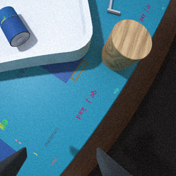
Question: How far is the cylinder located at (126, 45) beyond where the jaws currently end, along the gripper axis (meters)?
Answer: 0.010 meters.

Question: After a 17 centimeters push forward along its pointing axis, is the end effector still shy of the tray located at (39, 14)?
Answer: No.

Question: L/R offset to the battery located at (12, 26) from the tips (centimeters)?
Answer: Left by 7.1 centimeters.

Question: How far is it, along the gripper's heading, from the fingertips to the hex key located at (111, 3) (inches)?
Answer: 3.0 inches.

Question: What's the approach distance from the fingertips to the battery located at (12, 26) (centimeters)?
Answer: 5.2 centimeters.

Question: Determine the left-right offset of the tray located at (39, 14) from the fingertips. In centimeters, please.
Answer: Left by 4.3 centimeters.

